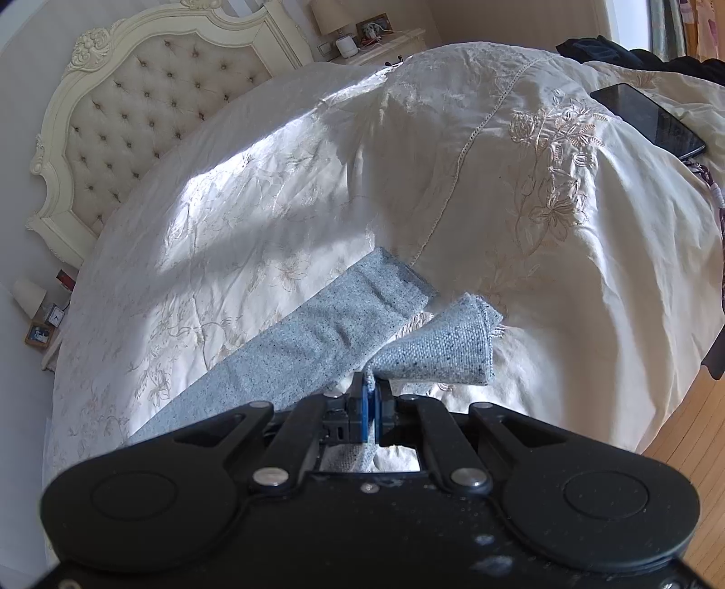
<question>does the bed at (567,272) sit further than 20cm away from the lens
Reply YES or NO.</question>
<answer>YES</answer>
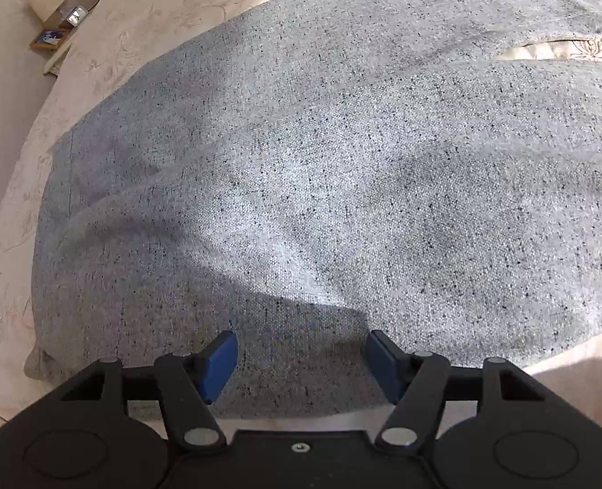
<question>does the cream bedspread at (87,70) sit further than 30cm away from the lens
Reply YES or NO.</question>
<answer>YES</answer>
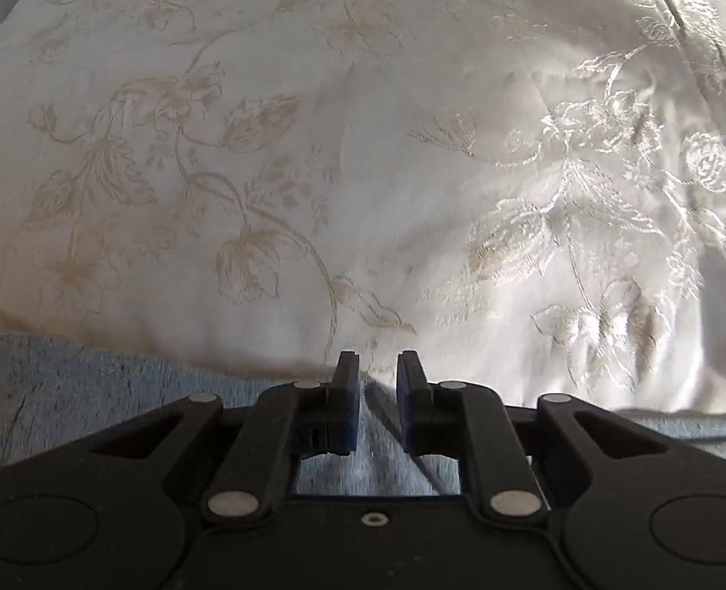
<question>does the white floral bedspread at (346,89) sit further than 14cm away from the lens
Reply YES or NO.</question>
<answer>YES</answer>
